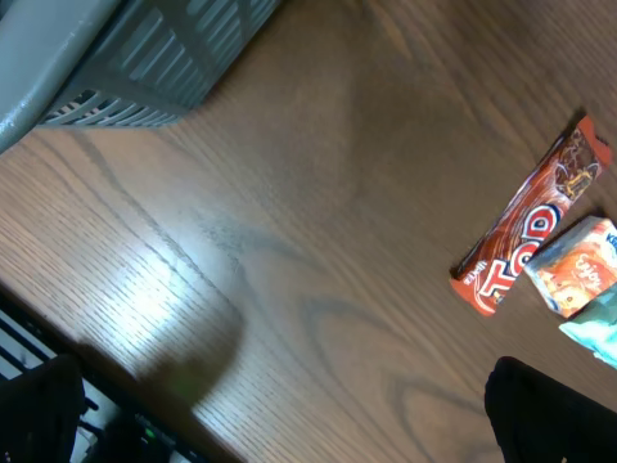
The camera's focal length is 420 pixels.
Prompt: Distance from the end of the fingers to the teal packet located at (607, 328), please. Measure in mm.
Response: roughly 365mm

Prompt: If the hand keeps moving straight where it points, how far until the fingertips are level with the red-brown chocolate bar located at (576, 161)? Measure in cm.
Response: roughly 25.7cm

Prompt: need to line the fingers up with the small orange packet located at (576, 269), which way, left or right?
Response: right

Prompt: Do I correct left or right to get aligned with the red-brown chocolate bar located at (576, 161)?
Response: right

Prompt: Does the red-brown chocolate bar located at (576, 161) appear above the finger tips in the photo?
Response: yes

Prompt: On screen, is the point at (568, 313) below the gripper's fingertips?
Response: no

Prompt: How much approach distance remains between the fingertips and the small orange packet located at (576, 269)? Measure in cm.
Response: roughly 21.7cm

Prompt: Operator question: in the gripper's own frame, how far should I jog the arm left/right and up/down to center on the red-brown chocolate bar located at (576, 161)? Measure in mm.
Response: right: 238mm, down: 24mm

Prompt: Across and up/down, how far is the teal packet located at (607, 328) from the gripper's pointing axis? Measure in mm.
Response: right: 267mm, down: 148mm

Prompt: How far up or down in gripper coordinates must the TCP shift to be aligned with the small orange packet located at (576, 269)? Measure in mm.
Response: down: 102mm

